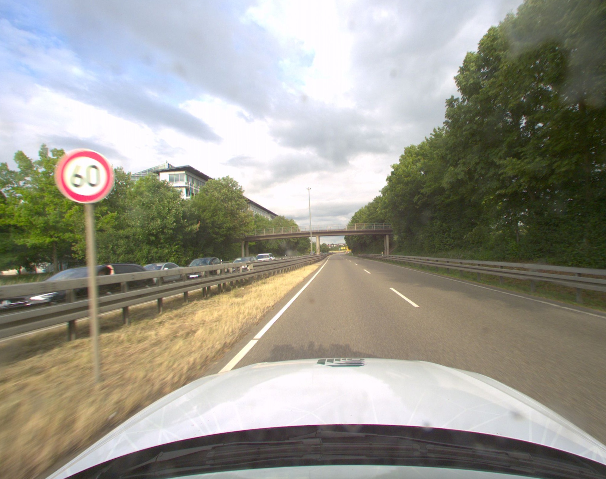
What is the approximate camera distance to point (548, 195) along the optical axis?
12295 millimetres

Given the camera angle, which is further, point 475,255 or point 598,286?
point 475,255

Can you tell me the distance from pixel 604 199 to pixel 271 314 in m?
13.7

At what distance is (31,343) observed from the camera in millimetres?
6030

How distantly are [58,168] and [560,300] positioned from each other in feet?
35.6

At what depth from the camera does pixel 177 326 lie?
19.0ft

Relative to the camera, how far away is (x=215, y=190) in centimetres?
5258

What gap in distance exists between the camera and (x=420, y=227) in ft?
122

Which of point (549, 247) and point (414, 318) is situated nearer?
point (414, 318)

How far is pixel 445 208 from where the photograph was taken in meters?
26.0

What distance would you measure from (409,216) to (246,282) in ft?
93.3

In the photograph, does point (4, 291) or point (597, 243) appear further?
point (597, 243)

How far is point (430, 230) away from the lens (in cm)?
3057

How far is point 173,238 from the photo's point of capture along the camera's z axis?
36565 mm

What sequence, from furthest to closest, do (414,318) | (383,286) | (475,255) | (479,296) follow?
(475,255) → (383,286) → (479,296) → (414,318)

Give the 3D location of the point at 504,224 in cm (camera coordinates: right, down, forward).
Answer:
(1238, -92, 1644)

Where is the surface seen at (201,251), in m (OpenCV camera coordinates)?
(-14.25, 1.80, 43.42)

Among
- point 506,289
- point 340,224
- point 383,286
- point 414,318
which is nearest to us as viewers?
point 414,318

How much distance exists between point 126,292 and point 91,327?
3.22 ft

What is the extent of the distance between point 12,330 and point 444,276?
1581 cm

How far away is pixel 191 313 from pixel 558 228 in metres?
15.5

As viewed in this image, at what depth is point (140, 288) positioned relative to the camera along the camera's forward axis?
28.4 ft

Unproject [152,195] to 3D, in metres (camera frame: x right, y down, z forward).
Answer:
(-16.93, -4.98, 35.74)
